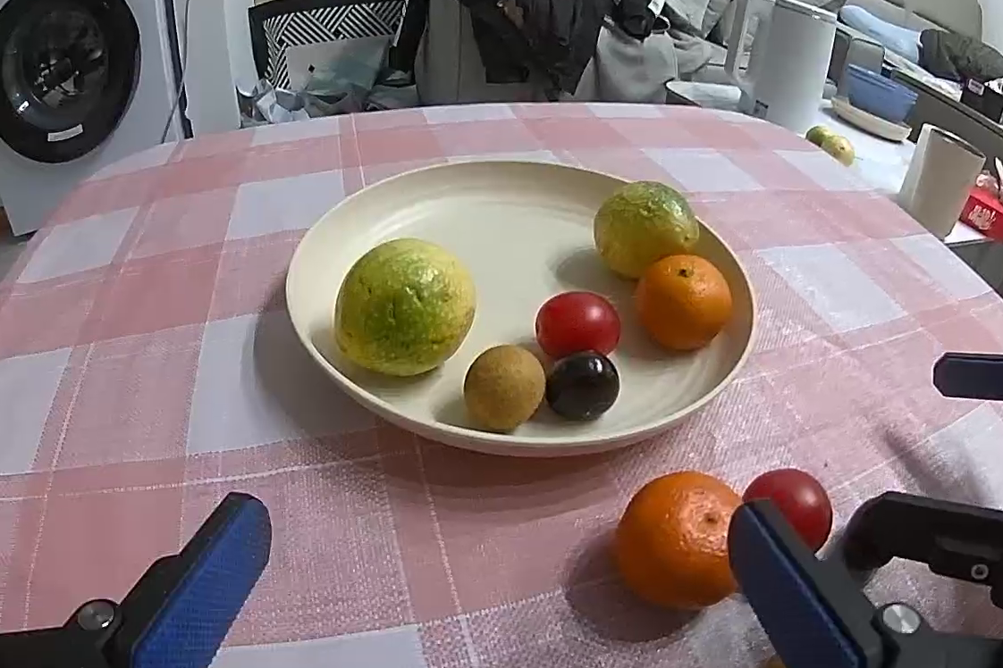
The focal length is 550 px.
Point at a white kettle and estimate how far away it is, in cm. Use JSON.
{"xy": [793, 35], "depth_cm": 68.0}
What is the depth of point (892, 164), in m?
0.744
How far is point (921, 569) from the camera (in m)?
0.142
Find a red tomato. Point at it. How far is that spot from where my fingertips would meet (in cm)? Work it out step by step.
Where the fingertips would meet: pixel (496, 481), depth ~ 13.1 cm
Red tomato: pixel (575, 321), depth ~ 19.6 cm
Ahead = object depth - fingertip depth = 19.6 - 13.1 = 6.5 cm
Right of the fingertips ~ 2.8 cm
Down from the fingertips ~ -4.1 cm
Total distance = sqrt(ahead**2 + right**2 + down**2) = sqrt(6.5**2 + 2.8**2 + (-4.1)**2) = 8.2 cm
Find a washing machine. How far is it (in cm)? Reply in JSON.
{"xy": [68, 83], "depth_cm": 103.2}
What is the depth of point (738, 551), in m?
0.102
